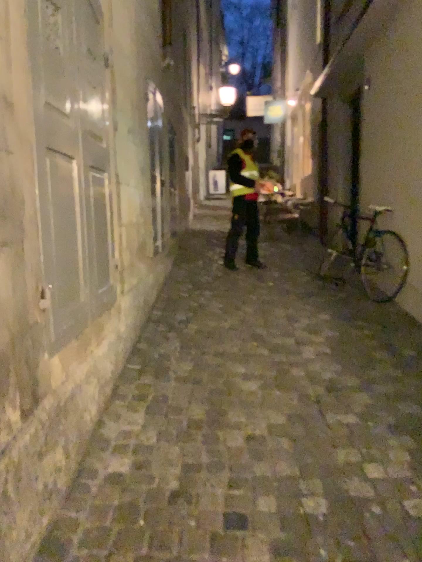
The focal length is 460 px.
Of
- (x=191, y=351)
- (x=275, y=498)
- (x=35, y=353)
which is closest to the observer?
(x=35, y=353)

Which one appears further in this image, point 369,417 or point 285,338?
point 285,338

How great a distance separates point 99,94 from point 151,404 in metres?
1.68

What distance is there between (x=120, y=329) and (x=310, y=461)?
56.7 inches

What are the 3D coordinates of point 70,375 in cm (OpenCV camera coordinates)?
(-59, 43, 196)

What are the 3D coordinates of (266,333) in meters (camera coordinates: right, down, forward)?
(0.43, 0.46, 3.60)

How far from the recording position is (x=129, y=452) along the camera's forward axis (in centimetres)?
206

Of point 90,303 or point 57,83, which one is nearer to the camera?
point 57,83

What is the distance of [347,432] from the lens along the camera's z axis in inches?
88.5

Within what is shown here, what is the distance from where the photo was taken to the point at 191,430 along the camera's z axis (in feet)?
7.36

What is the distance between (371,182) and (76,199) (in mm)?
3398

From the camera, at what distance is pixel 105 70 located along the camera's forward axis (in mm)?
2621

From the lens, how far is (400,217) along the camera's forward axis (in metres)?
4.12

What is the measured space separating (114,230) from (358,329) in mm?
2009

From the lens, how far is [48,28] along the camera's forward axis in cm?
173

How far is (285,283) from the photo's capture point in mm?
4992

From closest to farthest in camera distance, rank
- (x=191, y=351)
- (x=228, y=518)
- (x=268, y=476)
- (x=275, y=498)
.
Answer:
(x=228, y=518), (x=275, y=498), (x=268, y=476), (x=191, y=351)

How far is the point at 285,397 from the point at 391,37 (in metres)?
3.31

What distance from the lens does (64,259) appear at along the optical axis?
1931mm

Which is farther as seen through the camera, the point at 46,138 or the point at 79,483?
the point at 79,483

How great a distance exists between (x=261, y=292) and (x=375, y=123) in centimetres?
198

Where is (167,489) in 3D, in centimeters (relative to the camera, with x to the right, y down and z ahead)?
(-17, 85, 183)

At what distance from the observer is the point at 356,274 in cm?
497
